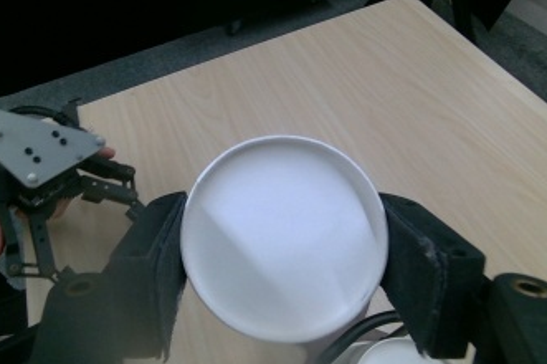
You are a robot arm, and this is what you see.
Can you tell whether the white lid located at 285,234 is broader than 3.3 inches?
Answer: No.
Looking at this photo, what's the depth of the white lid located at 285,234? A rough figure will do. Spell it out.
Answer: Four inches.
